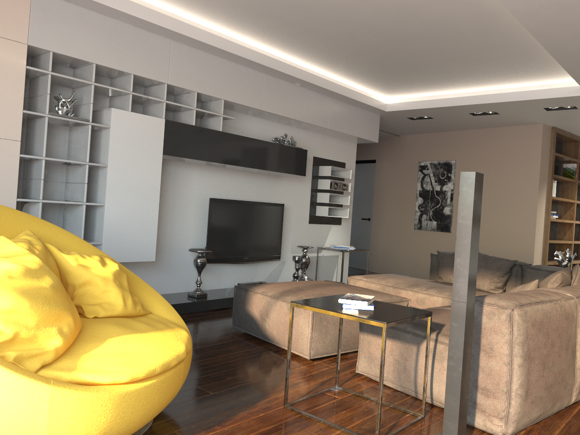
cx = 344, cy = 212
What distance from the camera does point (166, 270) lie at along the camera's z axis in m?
5.01

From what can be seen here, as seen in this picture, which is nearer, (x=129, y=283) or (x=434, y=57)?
(x=129, y=283)

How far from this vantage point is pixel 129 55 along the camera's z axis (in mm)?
4193

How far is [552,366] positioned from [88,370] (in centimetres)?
218

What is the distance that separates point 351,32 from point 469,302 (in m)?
3.11

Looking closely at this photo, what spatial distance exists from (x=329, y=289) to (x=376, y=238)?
5.32m

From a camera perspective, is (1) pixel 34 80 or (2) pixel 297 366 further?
(1) pixel 34 80

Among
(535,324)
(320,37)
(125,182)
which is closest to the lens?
(535,324)

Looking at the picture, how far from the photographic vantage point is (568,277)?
3483 mm

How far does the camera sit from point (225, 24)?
4.54 metres

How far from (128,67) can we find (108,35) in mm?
276

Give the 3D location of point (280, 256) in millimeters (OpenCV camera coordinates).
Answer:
(-783, 541, 6078)

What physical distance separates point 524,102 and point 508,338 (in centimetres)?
415

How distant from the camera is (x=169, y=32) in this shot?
432 cm

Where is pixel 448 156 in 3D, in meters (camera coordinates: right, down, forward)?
(1.70, -0.92, 8.12)

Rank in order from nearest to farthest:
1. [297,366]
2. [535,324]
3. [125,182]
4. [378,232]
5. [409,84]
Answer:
1. [535,324]
2. [297,366]
3. [125,182]
4. [409,84]
5. [378,232]

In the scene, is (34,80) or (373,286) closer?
(34,80)

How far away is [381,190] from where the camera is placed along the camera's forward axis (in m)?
9.17

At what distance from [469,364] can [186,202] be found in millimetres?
3719

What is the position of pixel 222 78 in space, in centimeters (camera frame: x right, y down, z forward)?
(-121, -134, 496)

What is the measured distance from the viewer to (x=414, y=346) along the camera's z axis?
2863 mm

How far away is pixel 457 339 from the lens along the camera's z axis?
2217 millimetres

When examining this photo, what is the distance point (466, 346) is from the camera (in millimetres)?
2221
